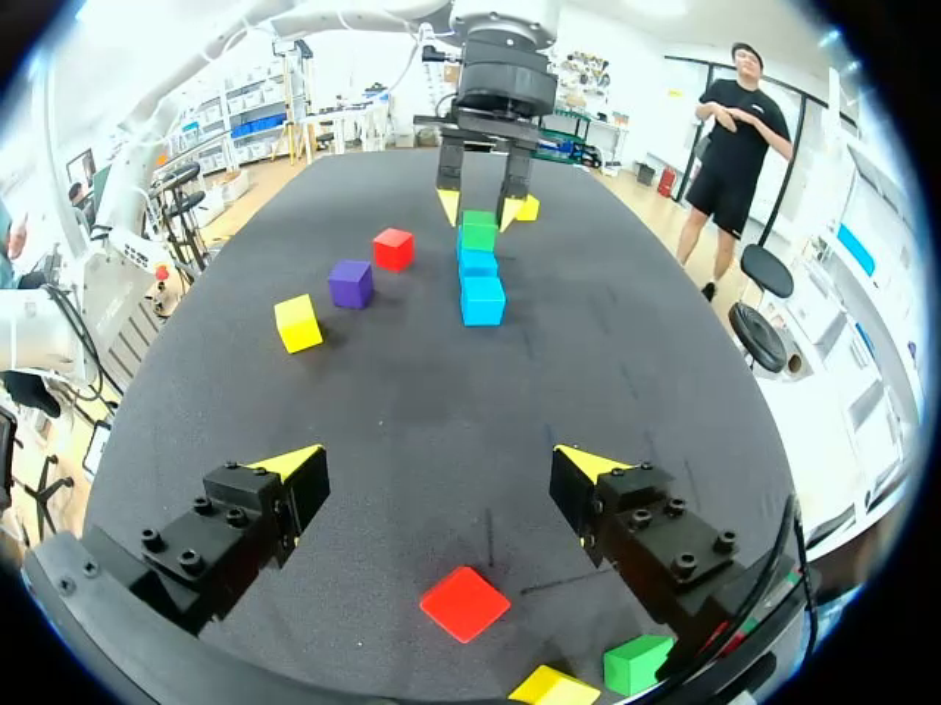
Operator: Does the width of the blue cube @ [481, 293] exceed 2.8 inches? True or false?
Robot: False
Operator: Which horizontal direction in the frame leads the yellow cube @ [296, 316] to the blue cube @ [481, 293]?
Robot: right
Operator: How should the yellow cube @ [296, 316] be displaced, using the camera's left/right, up/down and forward/back directions, so that it sits where the red cube @ [393, 246] is? (in inches)
Robot: 2.4 to the right, 2.8 up, 2.8 forward
Operator: How far should the blue cube @ [481, 293] move left/right, up/down and forward/back, in the camera's frame, to reach where the purple cube @ [350, 278] is? (in inches)
Robot: 4.2 to the left, 0.6 up, 0.1 forward
